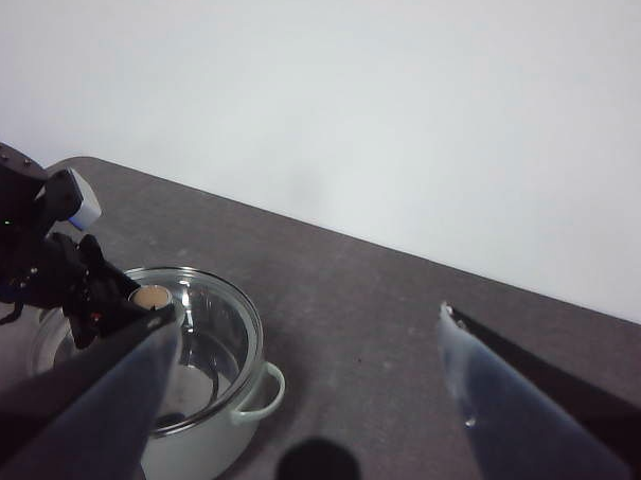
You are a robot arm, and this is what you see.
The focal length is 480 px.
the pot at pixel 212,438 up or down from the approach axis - Down.
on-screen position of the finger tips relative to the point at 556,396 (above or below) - Above.
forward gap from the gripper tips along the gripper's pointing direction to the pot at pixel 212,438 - 24.8 cm.
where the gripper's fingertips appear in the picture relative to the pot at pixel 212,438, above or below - Above.
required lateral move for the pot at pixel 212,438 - Left.
